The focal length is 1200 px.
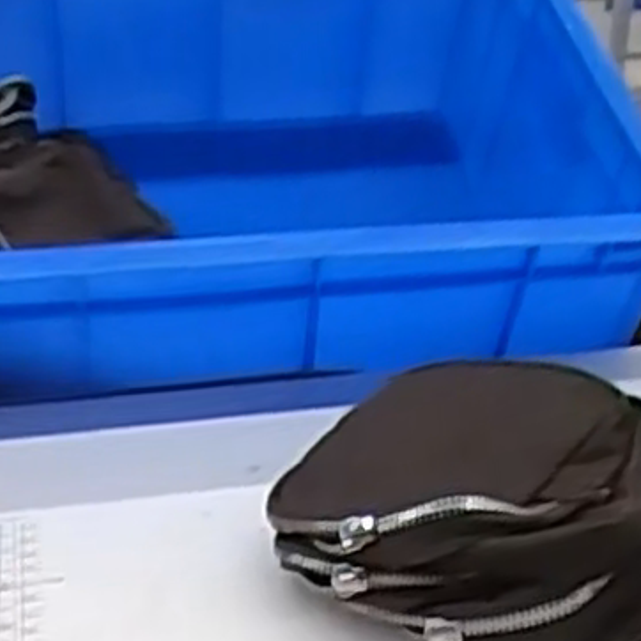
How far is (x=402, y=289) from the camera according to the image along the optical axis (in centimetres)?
60.9

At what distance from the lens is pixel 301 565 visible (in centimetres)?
43.4

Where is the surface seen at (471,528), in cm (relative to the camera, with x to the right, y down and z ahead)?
(5.1, 7.0, 40.4)

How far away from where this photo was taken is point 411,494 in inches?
16.54

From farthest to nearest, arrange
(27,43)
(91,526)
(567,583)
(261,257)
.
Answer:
(27,43) → (261,257) → (91,526) → (567,583)

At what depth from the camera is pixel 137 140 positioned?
94.1 centimetres

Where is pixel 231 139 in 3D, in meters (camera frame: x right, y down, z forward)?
(-0.069, -0.141, 0.936)

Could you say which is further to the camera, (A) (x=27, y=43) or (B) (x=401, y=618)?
(A) (x=27, y=43)

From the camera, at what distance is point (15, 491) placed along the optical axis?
555mm

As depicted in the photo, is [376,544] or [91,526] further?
[91,526]

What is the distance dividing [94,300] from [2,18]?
0.336 m

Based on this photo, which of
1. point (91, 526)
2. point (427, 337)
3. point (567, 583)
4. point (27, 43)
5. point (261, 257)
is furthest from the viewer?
point (27, 43)

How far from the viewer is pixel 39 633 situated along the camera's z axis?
0.426 m

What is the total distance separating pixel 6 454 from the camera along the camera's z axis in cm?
55.8

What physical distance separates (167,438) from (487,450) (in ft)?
0.589

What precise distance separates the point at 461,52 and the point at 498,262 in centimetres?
33.6

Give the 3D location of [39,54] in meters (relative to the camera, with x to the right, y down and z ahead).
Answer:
(-0.197, -0.187, 0.847)

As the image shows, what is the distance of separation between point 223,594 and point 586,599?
13.2 centimetres

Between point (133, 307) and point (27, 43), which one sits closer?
point (133, 307)

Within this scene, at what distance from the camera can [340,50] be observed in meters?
0.909

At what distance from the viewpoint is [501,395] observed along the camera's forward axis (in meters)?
0.492

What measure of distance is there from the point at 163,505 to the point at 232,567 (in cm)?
6.3

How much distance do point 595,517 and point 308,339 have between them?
0.781 feet
